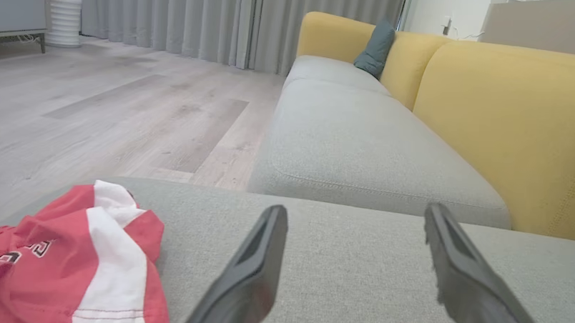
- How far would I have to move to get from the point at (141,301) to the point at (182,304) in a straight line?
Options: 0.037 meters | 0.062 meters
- 0.037 meters
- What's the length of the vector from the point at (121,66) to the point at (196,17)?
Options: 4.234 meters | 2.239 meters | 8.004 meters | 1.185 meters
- 1.185 meters
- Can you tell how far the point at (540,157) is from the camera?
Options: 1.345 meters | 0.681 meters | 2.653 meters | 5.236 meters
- 0.681 meters
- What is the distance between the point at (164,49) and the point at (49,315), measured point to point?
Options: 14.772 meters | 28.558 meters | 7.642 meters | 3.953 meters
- 3.953 meters
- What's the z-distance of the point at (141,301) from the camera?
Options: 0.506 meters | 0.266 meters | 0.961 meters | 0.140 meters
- 0.266 meters
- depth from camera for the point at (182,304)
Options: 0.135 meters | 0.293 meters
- 0.293 meters
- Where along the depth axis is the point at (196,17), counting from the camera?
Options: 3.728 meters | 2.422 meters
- 3.728 meters
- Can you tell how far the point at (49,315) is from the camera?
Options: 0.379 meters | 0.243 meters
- 0.243 meters
